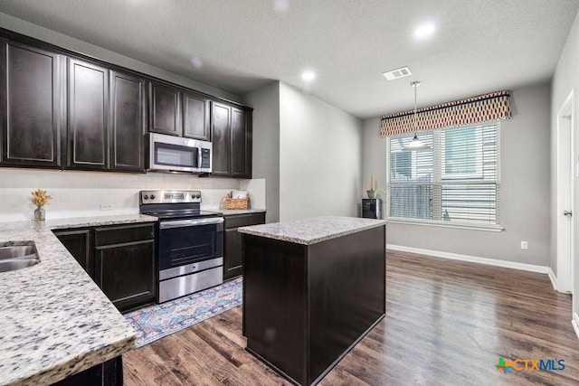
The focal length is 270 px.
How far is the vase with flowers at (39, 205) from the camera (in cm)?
257.4
